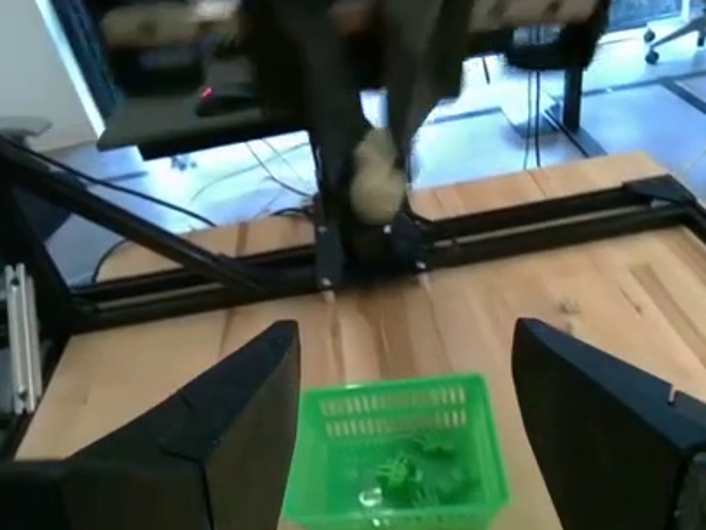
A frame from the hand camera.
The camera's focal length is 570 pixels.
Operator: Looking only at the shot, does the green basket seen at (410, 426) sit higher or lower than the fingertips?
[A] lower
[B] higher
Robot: A
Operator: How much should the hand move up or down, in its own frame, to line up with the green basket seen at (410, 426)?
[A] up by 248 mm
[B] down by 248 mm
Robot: B
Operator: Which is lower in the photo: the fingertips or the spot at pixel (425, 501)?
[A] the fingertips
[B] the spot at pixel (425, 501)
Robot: B
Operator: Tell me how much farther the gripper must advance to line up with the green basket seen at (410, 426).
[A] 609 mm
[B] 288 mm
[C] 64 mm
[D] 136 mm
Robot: B
